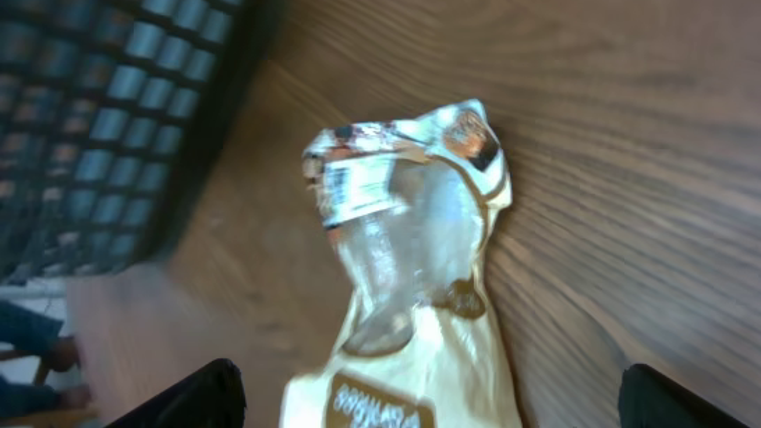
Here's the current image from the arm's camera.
You're looking through the wrist camera. How would you move to aim straight at the dark slatted basket seen at column 131, row 45?
A: left 9.5 inches; up 2.0 inches B: right 9.5 inches; up 2.0 inches C: right 9.5 inches; down 2.0 inches D: left 9.5 inches; down 2.0 inches

A

Report the distance the dark slatted basket seen at column 131, row 45 lies ahead of the fingertips along the gripper's heading.
A: 6.4 inches B: 11.7 inches

B

